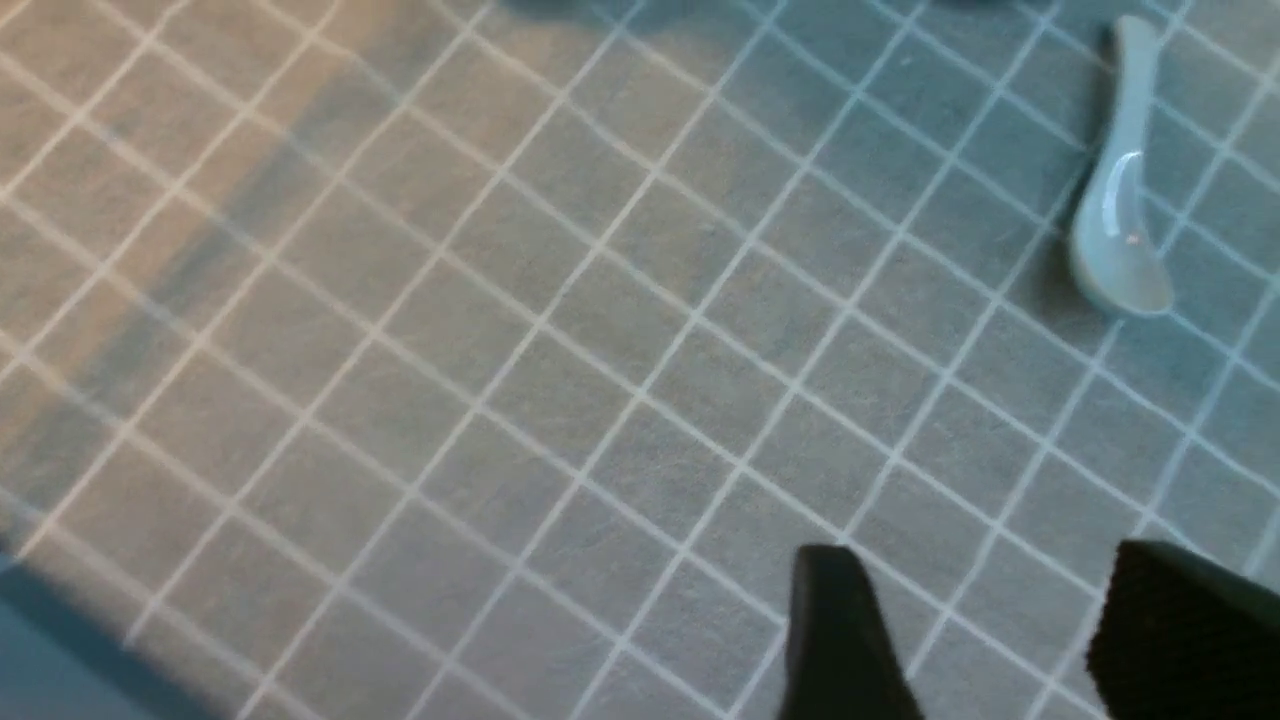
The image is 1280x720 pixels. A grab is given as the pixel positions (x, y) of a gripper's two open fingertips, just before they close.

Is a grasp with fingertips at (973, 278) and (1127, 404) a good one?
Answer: No

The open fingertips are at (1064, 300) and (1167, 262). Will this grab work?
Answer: Yes

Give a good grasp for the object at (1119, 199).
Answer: [[1048, 178], [1157, 201]]

